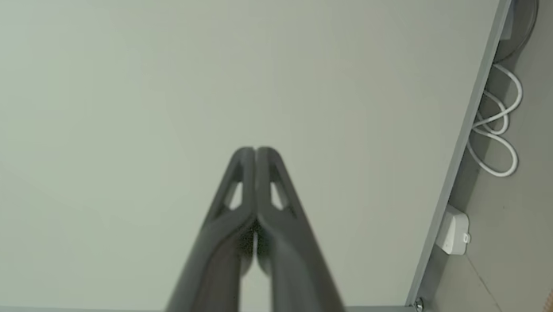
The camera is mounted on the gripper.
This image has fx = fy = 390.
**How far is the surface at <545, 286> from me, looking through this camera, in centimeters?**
64.1

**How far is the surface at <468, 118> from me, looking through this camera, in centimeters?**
73.2

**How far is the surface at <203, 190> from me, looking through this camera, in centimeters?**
76.0

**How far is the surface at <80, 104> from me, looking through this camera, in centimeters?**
65.5

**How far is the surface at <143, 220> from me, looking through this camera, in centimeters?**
78.7

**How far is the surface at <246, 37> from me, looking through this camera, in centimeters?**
62.3

